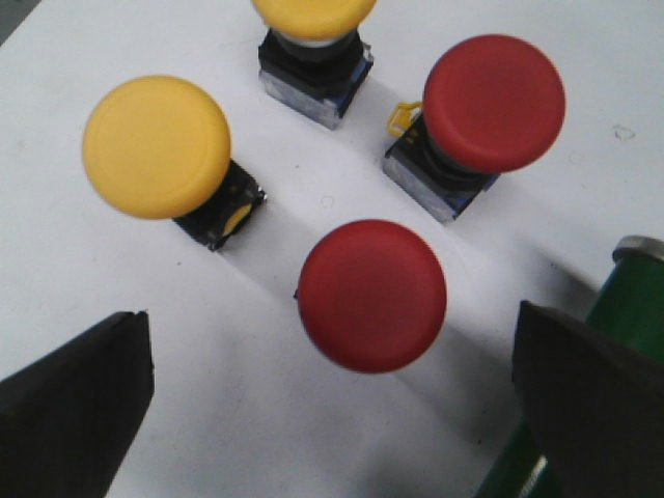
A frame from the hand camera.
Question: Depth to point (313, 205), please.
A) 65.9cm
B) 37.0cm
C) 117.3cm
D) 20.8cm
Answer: D

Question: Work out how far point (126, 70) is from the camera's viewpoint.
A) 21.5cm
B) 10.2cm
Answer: A

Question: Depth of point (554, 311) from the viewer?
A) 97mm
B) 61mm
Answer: A

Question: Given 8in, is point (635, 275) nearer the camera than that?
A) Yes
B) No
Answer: A

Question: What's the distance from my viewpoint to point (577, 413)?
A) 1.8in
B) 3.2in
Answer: B

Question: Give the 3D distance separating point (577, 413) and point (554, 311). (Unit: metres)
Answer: 0.021m.

